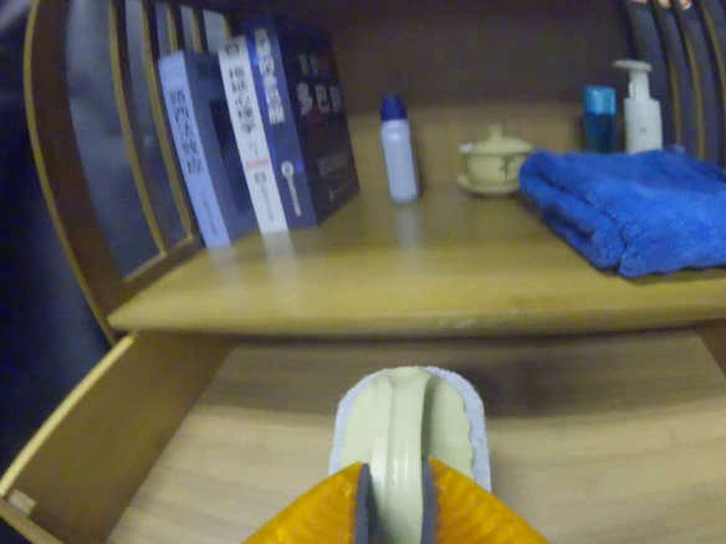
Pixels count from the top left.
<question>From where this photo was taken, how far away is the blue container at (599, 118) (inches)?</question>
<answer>Approximately 14.0 inches</answer>
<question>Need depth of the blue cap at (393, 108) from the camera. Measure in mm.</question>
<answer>Approximately 406 millimetres</answer>
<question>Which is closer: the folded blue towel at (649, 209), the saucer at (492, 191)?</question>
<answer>The folded blue towel</answer>
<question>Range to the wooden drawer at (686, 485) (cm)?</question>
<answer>Approximately 16.5 centimetres</answer>
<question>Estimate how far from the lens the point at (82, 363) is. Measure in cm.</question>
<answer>Approximately 55.2 centimetres</answer>
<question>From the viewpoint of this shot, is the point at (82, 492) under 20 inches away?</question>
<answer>Yes</answer>
